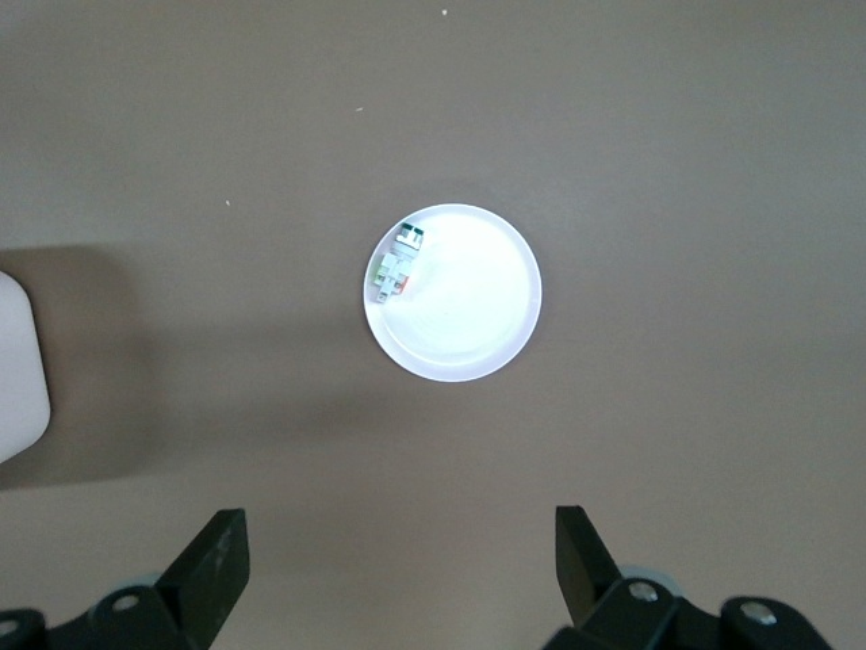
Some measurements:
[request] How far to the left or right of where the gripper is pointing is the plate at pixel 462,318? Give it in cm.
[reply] right 4.2 centimetres
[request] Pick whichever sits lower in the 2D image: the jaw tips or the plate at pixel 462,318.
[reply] the jaw tips
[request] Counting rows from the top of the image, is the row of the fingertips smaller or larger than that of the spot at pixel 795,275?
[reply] larger
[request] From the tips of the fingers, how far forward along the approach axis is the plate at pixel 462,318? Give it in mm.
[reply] 402 millimetres
